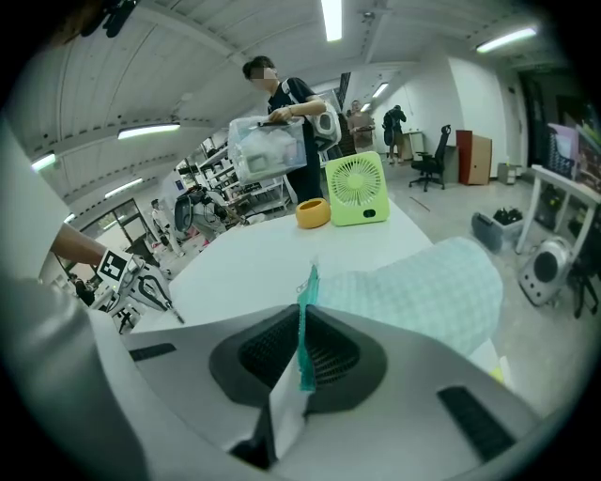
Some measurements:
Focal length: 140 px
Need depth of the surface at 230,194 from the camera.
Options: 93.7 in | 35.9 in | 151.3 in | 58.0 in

151.3 in

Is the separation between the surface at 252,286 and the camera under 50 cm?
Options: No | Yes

Yes

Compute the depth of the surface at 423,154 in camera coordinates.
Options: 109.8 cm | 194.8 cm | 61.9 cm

194.8 cm

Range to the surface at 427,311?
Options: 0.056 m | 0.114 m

0.114 m

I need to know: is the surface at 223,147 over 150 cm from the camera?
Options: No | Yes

Yes

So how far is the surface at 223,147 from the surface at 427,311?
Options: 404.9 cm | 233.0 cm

404.9 cm

